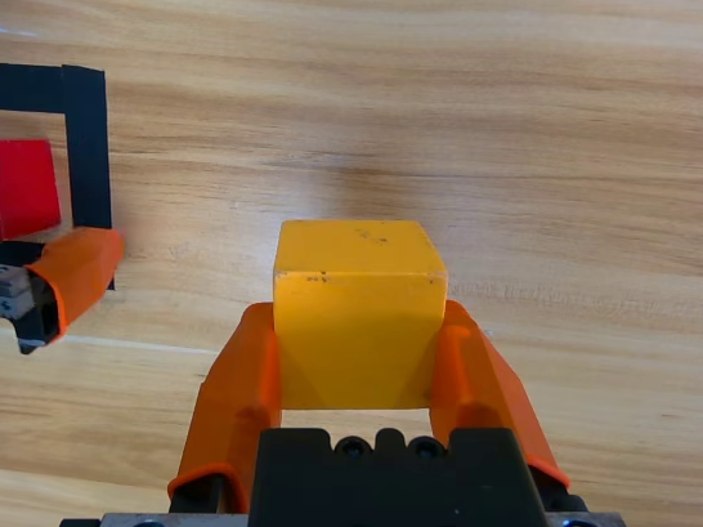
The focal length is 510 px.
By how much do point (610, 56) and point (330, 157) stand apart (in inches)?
4.82

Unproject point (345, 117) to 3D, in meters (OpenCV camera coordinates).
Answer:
(-0.003, -0.063, 0.224)

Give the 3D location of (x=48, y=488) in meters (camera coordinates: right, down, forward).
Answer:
(-0.179, 0.133, 0.282)

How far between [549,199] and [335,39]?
11.6 cm

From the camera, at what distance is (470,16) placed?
0.212 meters

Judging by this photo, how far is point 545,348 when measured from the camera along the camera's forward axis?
0.810 feet

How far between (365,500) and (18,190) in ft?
0.695

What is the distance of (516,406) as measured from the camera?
0.327 ft

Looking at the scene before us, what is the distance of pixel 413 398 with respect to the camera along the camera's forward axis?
0.132 meters

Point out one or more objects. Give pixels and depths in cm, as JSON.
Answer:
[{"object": "yellow cube", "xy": [358, 308], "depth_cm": 12.2}]

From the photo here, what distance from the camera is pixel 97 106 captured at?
227mm

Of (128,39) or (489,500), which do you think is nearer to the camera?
(489,500)

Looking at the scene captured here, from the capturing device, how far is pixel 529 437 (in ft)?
0.304

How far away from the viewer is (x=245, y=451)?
0.300ft

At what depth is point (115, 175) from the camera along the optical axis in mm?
234

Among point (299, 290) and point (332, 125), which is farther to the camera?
point (332, 125)

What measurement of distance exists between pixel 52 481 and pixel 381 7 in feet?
1.007

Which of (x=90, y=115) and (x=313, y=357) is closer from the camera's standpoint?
(x=313, y=357)
